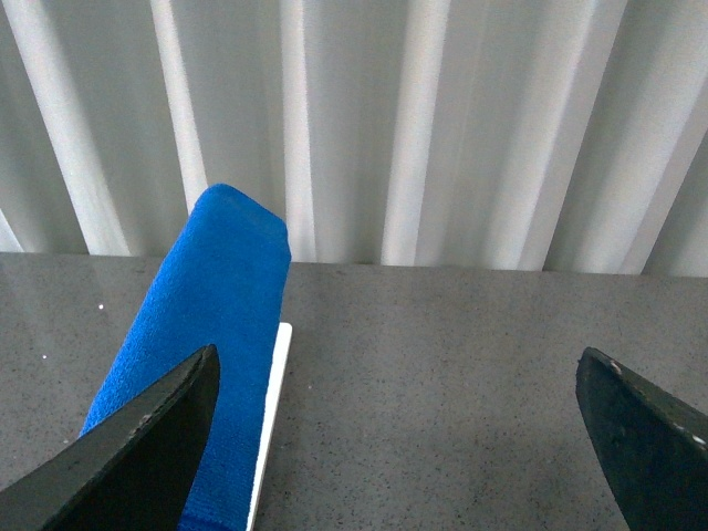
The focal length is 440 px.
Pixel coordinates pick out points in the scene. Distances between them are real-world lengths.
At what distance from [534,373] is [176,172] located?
532 mm

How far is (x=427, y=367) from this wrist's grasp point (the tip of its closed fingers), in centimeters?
39.9

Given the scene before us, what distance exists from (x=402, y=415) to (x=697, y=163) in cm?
56.4

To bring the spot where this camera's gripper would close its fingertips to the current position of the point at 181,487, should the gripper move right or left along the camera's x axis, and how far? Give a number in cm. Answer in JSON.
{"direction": "left", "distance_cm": 4.2}

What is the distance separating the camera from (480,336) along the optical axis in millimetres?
535

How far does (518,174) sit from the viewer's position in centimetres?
60.4

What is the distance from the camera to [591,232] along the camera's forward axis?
0.667 metres

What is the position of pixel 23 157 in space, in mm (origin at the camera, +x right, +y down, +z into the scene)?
(-456, -160, 604)

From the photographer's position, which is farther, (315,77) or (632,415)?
(315,77)

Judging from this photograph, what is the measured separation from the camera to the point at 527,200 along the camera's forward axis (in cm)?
60.9

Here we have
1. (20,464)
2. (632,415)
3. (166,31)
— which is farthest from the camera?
(166,31)

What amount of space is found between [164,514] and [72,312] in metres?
0.559

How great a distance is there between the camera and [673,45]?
51.2 cm

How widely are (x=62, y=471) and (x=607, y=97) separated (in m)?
0.675

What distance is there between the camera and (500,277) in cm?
65.9

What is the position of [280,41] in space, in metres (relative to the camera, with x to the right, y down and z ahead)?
(-0.086, -0.271, 0.514)

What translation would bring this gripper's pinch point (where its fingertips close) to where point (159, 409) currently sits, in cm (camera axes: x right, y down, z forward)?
(-4.3, 0.3, -2.5)

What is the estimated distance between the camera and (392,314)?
56.6 centimetres

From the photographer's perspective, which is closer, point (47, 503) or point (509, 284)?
point (47, 503)

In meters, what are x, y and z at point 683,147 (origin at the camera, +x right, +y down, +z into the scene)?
(0.432, -0.164, 0.572)

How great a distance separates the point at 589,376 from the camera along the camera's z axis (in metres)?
0.097

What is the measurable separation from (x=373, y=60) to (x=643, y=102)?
0.345 meters

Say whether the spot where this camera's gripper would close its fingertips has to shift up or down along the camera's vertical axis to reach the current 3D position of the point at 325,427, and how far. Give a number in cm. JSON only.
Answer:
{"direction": "down", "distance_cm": 12.3}

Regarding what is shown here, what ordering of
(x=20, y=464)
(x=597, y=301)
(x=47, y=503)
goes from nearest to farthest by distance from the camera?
1. (x=47, y=503)
2. (x=20, y=464)
3. (x=597, y=301)

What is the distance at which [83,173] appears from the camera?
57.9 centimetres

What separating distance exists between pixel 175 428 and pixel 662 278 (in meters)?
0.786

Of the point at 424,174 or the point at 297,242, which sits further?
the point at 297,242
